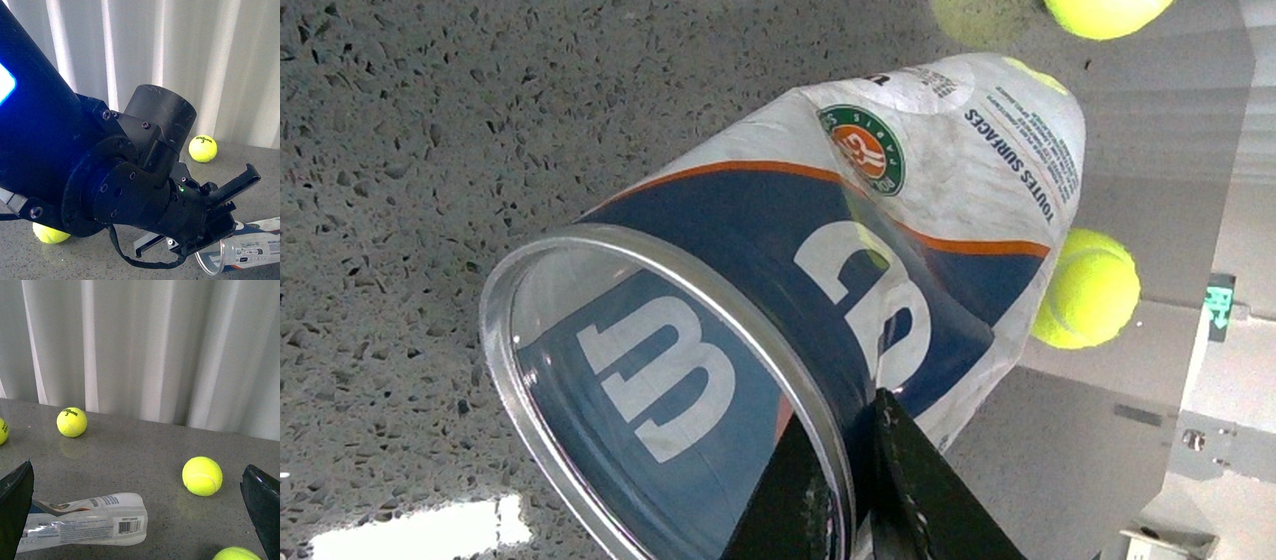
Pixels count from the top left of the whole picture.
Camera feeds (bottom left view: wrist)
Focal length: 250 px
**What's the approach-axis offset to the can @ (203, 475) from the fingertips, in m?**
around 0.237 m

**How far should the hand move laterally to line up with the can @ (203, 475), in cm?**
14.4 cm right

